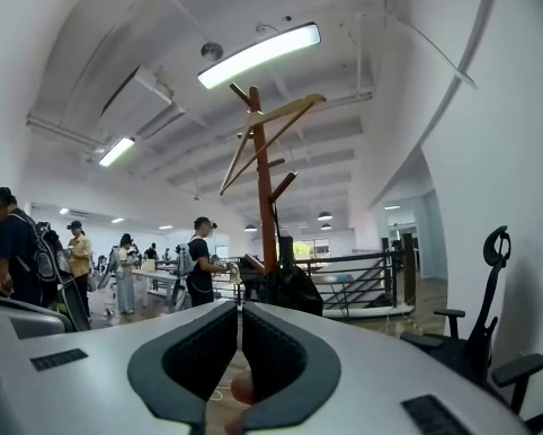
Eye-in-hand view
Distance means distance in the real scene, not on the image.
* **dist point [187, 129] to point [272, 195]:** 298 centimeters
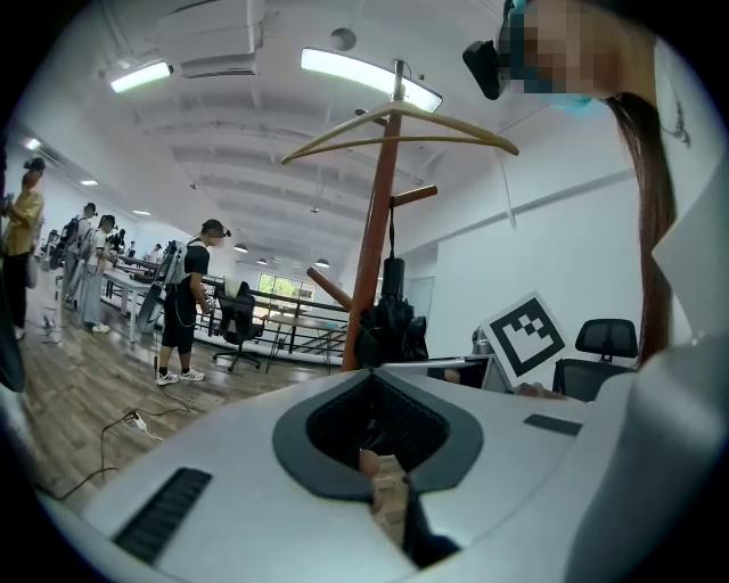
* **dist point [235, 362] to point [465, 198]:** 343 centimeters
